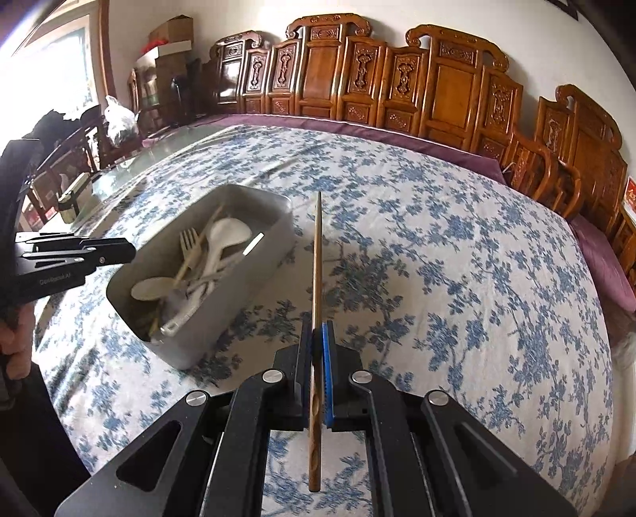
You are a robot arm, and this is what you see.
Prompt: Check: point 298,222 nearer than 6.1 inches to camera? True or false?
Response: false

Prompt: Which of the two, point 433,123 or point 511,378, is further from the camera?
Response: point 433,123

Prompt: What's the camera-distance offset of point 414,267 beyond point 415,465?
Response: 8.9 inches

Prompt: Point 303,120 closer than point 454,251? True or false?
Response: false

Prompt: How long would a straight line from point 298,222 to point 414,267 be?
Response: 6.4 inches

